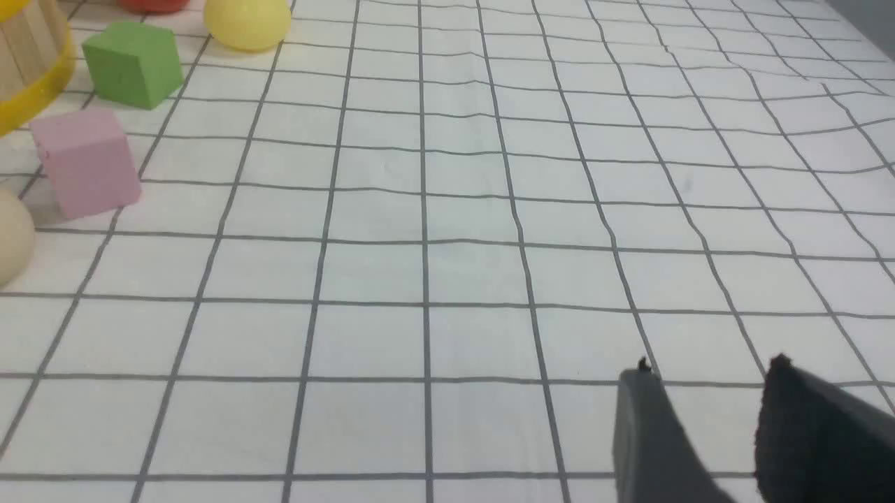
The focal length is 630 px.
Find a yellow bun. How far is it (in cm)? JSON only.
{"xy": [248, 22], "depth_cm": 42.0}
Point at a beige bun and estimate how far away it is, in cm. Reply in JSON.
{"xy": [11, 237], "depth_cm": 26.7}
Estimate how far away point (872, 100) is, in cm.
48.7
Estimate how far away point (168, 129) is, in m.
0.371
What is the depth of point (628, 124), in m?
0.425
